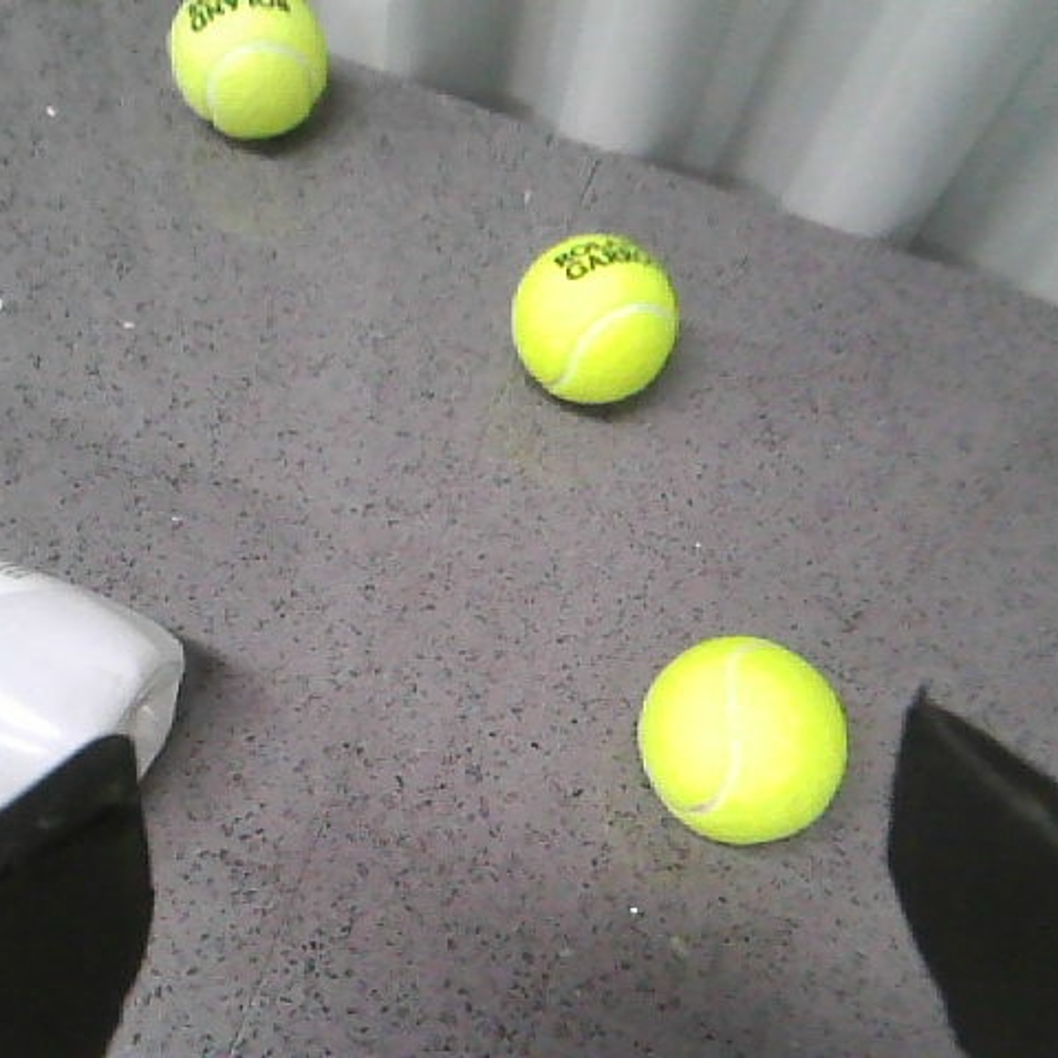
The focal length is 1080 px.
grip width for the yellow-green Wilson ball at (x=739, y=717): 6.5 centimetres
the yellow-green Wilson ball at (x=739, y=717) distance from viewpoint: 33.7 centimetres
